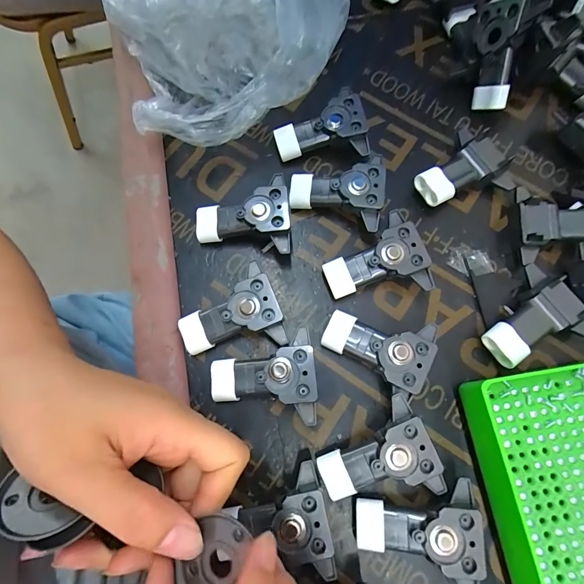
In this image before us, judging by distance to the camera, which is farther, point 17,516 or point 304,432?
point 304,432

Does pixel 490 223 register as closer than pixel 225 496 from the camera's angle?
No

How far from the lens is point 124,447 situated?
155 mm

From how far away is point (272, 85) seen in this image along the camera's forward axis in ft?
0.765

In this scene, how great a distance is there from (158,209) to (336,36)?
18.5 cm

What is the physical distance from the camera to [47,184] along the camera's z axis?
1.143 metres

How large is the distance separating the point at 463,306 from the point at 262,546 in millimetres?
191

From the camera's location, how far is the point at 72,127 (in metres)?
1.006

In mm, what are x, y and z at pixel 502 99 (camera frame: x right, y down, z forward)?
(158, -144, 261)

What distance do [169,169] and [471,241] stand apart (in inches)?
9.17

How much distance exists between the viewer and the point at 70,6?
679mm

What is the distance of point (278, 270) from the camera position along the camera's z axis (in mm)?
247

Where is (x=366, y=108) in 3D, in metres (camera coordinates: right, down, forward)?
(0.060, -0.149, 0.281)

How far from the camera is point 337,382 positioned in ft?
0.750

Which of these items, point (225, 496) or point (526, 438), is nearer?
point (225, 496)

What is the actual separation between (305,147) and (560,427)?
0.249 meters

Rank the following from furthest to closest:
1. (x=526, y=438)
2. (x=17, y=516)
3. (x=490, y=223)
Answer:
(x=490, y=223)
(x=526, y=438)
(x=17, y=516)

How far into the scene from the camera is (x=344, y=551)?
8.11 inches

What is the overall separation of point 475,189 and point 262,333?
0.193 m

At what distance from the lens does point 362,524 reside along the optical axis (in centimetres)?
19.9

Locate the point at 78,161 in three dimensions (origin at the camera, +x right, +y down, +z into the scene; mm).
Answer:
(-652, -400, 1064)

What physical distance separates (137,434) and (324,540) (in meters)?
0.113

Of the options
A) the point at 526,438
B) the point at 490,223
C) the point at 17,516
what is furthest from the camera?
the point at 490,223
